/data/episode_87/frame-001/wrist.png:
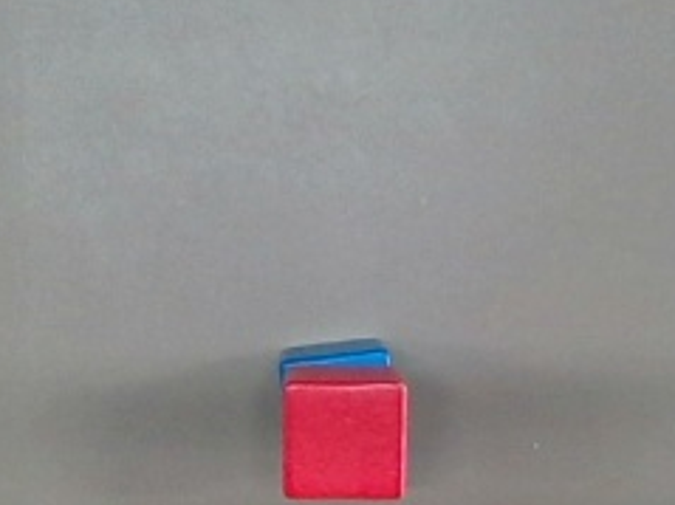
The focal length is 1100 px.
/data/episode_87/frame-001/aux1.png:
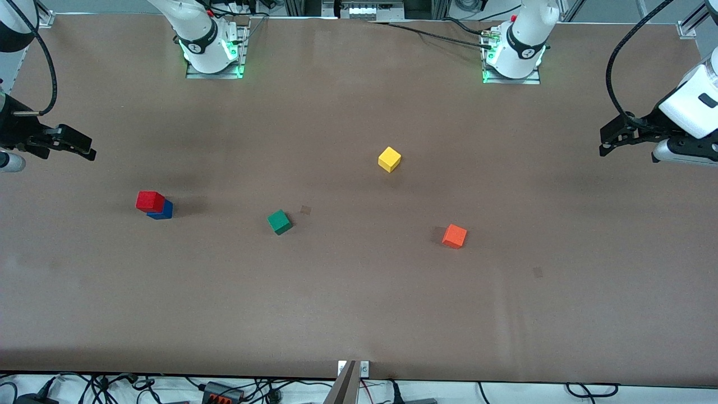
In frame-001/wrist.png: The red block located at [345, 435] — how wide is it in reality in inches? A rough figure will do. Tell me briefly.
The breadth of the red block located at [345, 435] is about 2 inches.

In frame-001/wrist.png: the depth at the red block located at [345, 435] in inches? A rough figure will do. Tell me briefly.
The distance from the camera to the red block located at [345, 435] is 17 inches.

